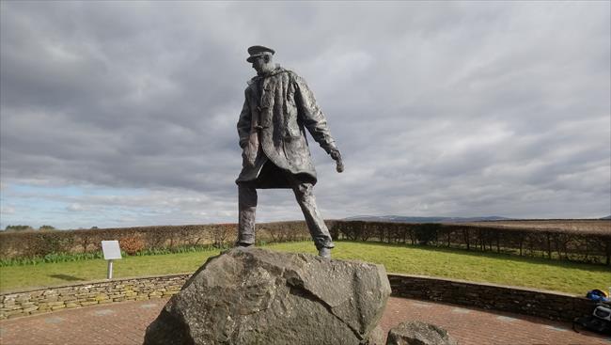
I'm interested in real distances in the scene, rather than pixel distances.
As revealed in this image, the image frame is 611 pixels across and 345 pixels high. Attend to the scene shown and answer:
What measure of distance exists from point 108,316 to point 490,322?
7449mm

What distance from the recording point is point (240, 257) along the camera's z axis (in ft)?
14.0

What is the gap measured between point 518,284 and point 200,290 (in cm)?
939

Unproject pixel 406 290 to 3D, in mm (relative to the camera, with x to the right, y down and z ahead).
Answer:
(2486, 2914, 10367)

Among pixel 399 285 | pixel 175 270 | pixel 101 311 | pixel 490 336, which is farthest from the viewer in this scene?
pixel 175 270

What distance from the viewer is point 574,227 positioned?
1658 cm

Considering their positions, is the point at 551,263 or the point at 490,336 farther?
the point at 551,263

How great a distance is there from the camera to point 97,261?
16234 mm

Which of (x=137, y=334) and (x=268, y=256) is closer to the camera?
(x=268, y=256)

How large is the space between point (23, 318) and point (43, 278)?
4.30 m

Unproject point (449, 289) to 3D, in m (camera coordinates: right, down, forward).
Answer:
(3.34, 2.70, 9.74)

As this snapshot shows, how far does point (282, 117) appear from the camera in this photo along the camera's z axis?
5.50 metres

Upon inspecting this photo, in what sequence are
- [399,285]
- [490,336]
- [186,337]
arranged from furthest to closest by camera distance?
[399,285] > [490,336] > [186,337]

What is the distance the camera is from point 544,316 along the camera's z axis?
333 inches

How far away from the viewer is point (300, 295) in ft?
13.4

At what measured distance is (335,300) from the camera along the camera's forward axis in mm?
4105

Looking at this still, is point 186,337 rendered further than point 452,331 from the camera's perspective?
No

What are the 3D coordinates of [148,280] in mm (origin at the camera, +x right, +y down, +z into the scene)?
(-3883, 2682, 10453)

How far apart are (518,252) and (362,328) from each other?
1506cm

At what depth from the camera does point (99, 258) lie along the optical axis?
17.4m

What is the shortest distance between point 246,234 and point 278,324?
5.02 feet

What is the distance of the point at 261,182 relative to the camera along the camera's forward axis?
18.1ft

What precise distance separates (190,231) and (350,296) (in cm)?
1799
